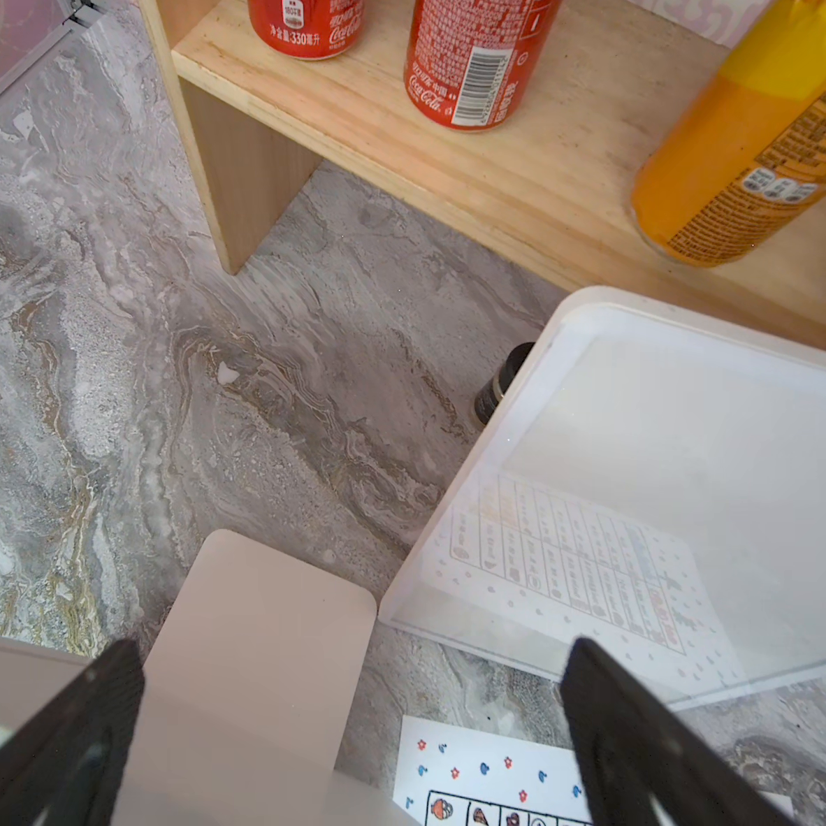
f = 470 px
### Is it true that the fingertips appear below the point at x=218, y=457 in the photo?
yes

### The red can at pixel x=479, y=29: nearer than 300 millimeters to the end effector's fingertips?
yes

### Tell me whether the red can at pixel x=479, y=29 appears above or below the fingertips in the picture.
above

